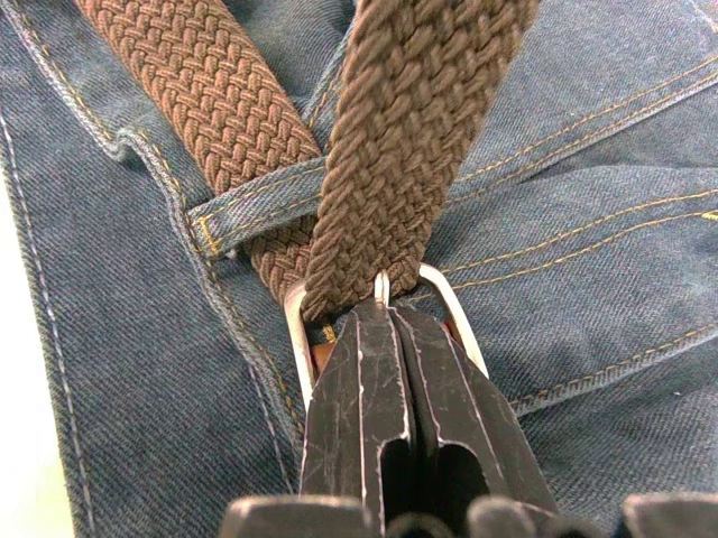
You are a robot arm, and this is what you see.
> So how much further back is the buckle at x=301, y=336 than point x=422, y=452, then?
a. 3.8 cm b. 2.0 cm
a
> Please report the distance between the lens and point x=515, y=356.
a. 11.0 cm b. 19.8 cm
a
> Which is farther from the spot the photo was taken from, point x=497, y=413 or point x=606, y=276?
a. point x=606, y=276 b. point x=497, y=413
a
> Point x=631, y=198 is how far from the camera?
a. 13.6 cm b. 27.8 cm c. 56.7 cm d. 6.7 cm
a
